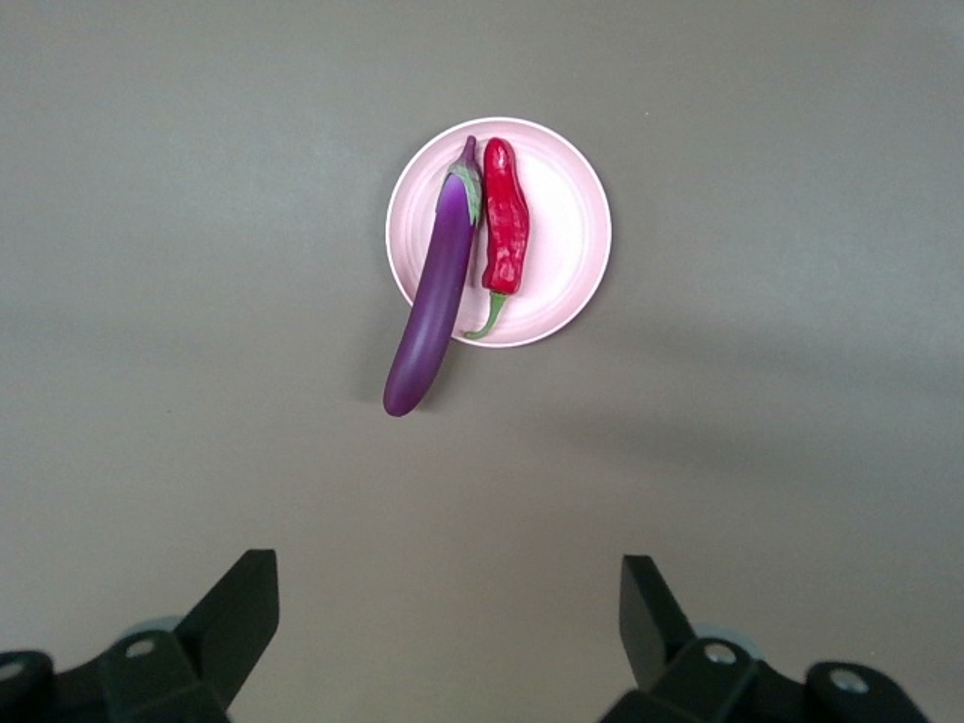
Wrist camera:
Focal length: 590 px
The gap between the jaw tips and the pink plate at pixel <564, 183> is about 43 centimetres.
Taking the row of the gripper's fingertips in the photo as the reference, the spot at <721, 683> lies below it.
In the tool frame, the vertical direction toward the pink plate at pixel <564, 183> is up.
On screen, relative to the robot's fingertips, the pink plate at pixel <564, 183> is higher.
